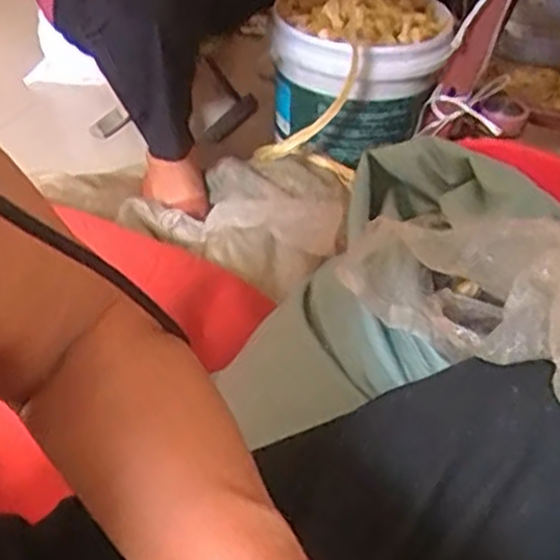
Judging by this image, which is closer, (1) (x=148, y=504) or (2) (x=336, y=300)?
(1) (x=148, y=504)

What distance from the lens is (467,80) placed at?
3.542 feet

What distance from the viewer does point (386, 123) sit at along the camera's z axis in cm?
114.1

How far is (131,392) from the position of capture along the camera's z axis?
32.1 centimetres

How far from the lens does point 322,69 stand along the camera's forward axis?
1.101m

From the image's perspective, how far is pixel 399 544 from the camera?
404 mm

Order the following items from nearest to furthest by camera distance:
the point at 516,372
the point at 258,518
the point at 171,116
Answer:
the point at 258,518 → the point at 516,372 → the point at 171,116

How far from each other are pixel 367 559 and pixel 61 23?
956 mm

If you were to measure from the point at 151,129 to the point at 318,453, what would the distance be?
667 mm

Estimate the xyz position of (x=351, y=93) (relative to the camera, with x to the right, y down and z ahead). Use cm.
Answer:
(10.2, -26.5, 112.0)

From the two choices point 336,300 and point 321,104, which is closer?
point 336,300

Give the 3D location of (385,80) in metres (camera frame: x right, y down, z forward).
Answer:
(0.147, -0.278, 1.102)

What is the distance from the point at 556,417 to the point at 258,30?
4.692 feet

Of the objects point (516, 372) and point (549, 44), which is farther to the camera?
point (549, 44)

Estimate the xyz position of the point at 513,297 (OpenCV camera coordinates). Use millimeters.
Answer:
(119, 9, 404)

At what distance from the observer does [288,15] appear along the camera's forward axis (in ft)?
3.787

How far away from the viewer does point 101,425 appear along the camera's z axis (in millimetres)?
322

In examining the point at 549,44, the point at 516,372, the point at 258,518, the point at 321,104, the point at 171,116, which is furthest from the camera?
the point at 549,44

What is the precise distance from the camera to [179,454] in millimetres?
305

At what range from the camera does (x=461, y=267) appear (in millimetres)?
415

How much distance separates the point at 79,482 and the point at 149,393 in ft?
0.170

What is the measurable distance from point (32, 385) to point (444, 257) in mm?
220

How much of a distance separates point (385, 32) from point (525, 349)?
822mm
